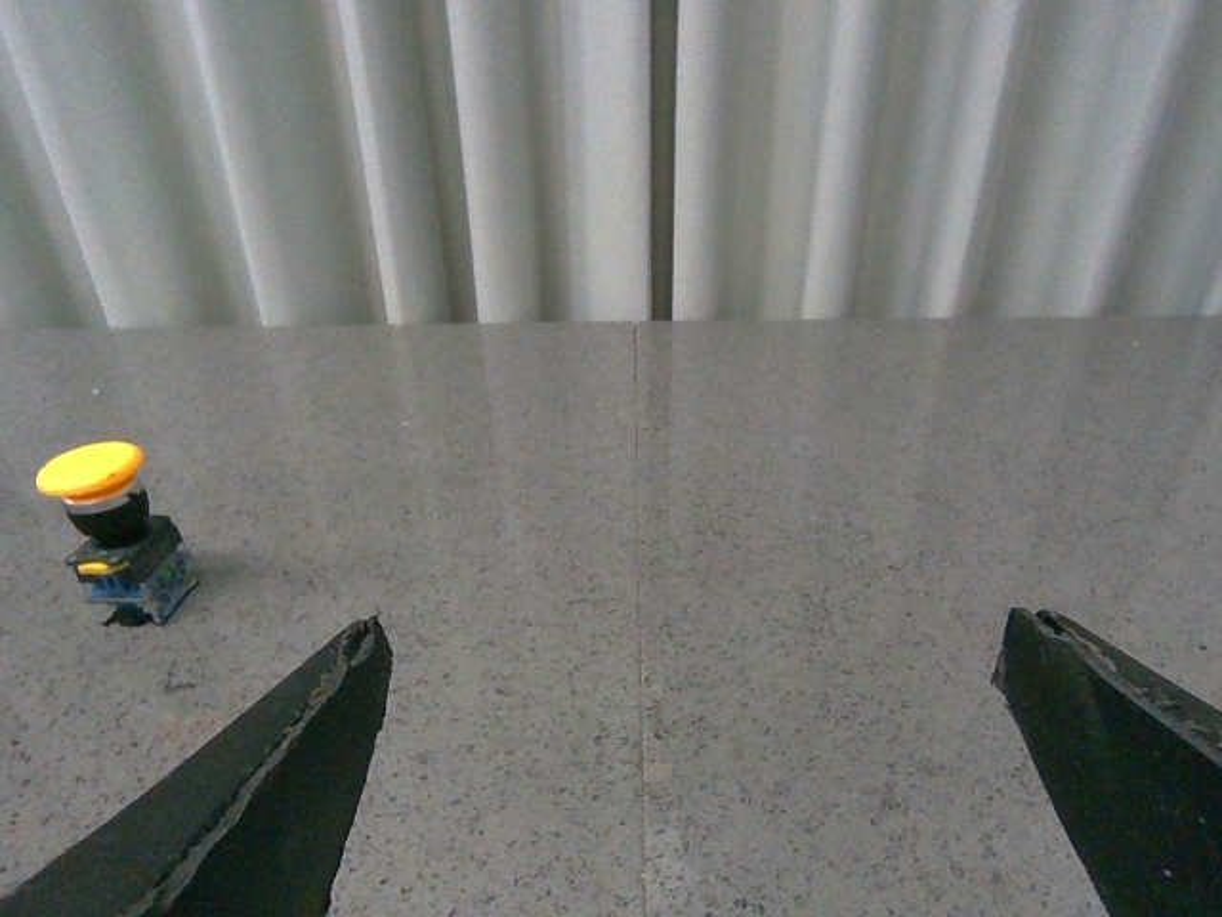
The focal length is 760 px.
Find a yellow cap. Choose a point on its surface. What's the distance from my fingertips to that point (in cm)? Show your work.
Where the fingertips would meet: at (671, 638), depth: about 10.0 cm
Yellow cap: at (100, 469), depth: about 30.4 cm
Forward = object depth - fingertip depth = 30.4 - 10.0 = 20.4 cm
Right of the fingertips: about -21.4 cm
Down from the fingertips: about -2.2 cm
Distance = sqrt(forward^2 + right^2 + down^2) = sqrt(20.4^2 + (-21.4)^2 + (-2.2)^2) = 29.6 cm
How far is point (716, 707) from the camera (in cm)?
29.3
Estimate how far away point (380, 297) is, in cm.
70.8
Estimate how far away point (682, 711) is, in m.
0.292
